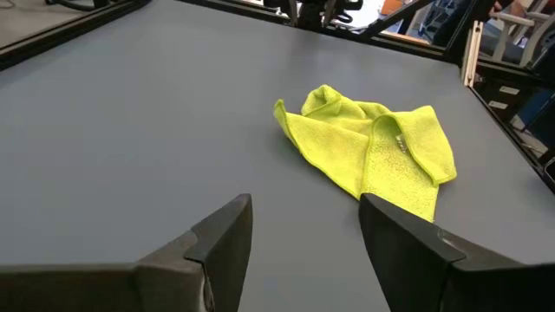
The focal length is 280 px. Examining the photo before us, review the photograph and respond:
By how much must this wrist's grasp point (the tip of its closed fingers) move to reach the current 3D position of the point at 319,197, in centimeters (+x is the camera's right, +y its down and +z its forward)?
(3.0, 2.0, 17.8)

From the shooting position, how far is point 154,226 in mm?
229

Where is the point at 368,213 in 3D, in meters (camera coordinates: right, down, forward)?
(0.030, 0.019, 0.097)

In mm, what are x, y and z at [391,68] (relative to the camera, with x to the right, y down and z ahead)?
(243, -198, 609)

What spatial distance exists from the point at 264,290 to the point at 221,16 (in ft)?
2.154

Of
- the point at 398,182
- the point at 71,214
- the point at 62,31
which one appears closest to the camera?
the point at 71,214

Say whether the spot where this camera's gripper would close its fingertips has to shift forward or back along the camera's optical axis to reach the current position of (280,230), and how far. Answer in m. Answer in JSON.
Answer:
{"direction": "forward", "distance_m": 0.137}

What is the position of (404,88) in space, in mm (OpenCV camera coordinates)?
(238, -134, 535)

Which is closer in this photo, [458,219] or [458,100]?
[458,219]

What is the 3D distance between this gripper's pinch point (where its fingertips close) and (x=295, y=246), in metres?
0.138

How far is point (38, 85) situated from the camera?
0.346 metres

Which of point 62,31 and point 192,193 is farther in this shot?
point 62,31

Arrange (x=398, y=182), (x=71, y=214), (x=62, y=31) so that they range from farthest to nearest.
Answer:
(x=62, y=31), (x=398, y=182), (x=71, y=214)

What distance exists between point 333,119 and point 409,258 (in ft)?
1.047

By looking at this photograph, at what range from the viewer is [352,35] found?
2.273 feet

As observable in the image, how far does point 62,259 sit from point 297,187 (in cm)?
20.1

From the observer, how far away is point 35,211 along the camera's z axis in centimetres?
21.9

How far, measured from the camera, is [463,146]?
0.418 meters

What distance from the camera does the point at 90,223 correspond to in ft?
0.723

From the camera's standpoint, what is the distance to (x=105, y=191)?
24.7cm

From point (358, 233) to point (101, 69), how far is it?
1.347 feet

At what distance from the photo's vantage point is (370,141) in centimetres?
34.4

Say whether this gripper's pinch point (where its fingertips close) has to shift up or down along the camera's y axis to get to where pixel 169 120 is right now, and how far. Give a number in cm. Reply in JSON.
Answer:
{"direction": "up", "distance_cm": 6.5}

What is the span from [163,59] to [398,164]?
1.293 feet

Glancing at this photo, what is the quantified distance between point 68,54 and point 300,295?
1.551 ft

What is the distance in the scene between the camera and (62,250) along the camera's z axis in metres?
0.200
